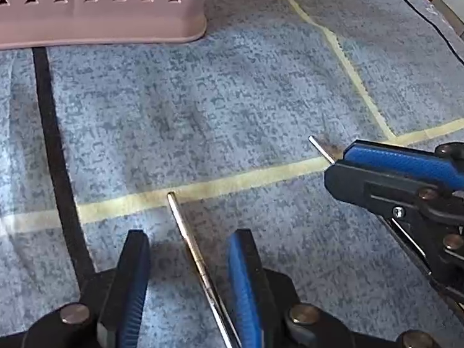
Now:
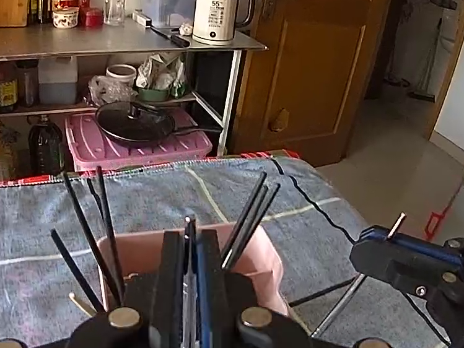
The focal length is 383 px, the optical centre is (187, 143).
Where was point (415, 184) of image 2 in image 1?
hidden
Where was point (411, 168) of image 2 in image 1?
hidden
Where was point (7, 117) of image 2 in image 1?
out of view
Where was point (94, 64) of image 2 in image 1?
out of view
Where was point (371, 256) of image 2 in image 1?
moved
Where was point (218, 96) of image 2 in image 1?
out of view
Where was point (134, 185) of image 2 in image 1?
out of view
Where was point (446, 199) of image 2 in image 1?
hidden
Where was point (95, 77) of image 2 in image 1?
out of view
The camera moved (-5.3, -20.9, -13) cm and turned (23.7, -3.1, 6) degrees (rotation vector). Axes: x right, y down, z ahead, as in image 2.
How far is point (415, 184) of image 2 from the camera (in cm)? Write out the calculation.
In image 1: hidden, so can't triangulate
Depth ≈ 201.9 cm
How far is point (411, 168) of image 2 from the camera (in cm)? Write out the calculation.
In image 1: hidden, so can't triangulate
Depth ≈ 217.3 cm
